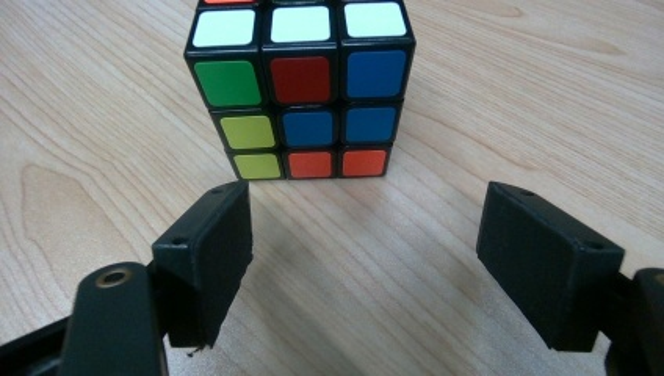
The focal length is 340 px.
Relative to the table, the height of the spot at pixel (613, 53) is 0.0 cm.
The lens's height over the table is 10.5 cm.
